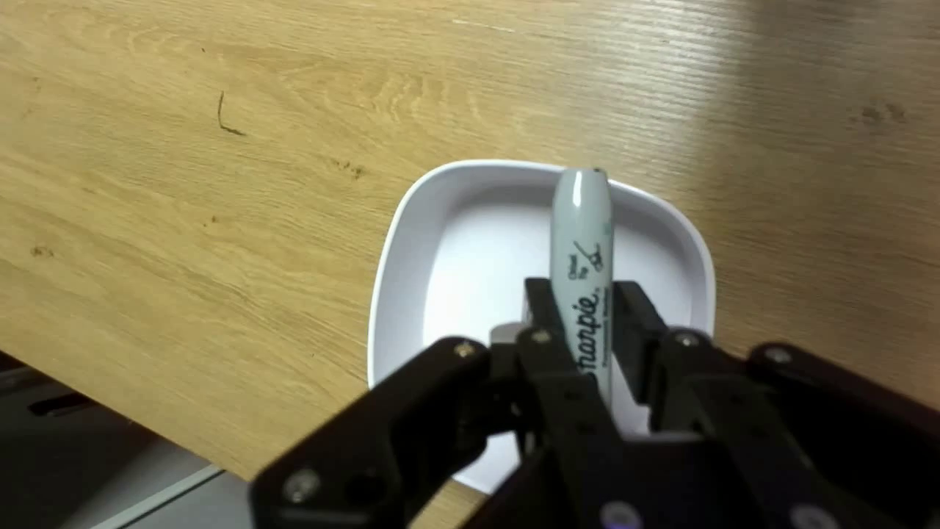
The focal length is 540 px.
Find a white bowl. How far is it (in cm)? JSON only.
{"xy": [403, 290], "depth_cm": 32.6}
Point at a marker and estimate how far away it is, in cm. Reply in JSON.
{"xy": [581, 227], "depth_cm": 15.9}
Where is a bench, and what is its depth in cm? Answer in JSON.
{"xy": [221, 221], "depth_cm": 41.7}
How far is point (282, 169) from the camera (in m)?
0.394
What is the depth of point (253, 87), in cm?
39.8
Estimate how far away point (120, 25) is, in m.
0.438
